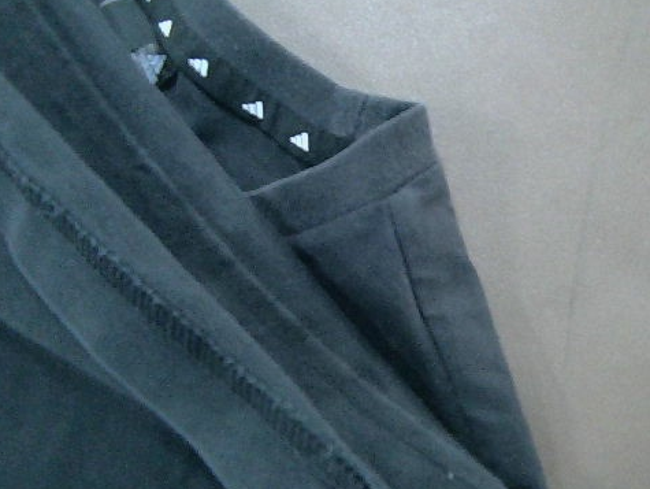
Q: Looking at this photo, what's the depth of the spot at pixel <502, 18> (cm)?
A: 17.8 cm
Q: Give me the range from the camera to the spot at pixel <278, 110>. Give it in cm.
A: 18.5 cm
Q: How far away does the spot at pixel <389, 396> sit from the point where this was shot (cm)?
A: 15.8 cm
Q: How much distance lies between the spot at pixel <275, 226> and the spot at pixel <502, 18>, point to point (cm)?
A: 8.7 cm
Q: How far away does the spot at pixel <275, 226> sit from the point where this was shot (cm)?
A: 17.5 cm
Q: What's the depth to the spot at pixel <409, 412> (cm)?
A: 15.6 cm
